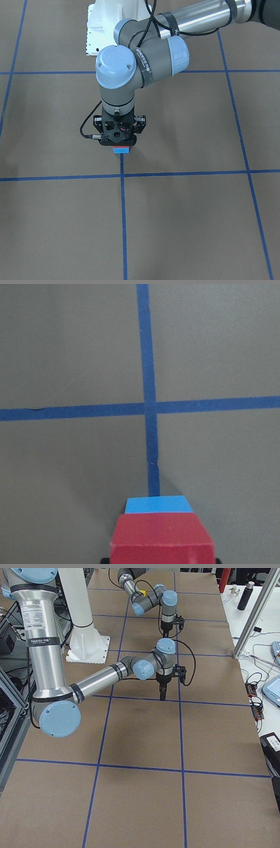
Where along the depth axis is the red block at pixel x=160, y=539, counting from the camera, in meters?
0.142 m or so.
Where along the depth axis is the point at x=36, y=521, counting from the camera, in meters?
0.232 m or so.
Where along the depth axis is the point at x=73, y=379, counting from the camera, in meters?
0.229 m or so.
